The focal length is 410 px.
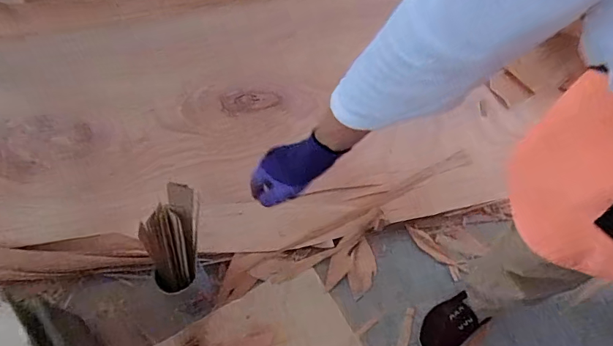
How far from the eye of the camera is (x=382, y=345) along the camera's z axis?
970mm

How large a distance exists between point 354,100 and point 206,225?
0.73 meters

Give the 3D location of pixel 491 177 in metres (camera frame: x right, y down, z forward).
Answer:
(0.491, 0.013, 1.101)

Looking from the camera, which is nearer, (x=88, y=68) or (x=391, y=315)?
(x=391, y=315)

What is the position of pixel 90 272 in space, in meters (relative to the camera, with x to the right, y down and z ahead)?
(-0.534, 0.245, 1.025)

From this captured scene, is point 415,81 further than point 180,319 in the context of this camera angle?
No

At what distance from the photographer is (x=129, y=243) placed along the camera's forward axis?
1020mm

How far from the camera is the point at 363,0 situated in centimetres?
134.6

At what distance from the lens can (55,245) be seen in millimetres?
1015

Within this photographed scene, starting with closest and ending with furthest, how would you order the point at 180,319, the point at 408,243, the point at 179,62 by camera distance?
the point at 180,319 → the point at 408,243 → the point at 179,62

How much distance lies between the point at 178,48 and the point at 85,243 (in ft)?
2.02

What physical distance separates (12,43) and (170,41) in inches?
18.89

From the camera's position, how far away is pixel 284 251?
1054 millimetres

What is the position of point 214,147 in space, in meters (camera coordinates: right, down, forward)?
(-0.242, -0.066, 1.092)

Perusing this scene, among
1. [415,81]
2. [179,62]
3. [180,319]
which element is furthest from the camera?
[179,62]

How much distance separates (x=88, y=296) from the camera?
3.401 feet

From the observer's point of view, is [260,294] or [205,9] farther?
[205,9]

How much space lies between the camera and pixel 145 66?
126.7cm

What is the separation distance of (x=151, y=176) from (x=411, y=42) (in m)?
0.88

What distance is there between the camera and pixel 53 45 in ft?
4.18

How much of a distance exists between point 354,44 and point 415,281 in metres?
0.74

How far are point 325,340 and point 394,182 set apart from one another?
16.90 inches

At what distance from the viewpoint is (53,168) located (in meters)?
1.07
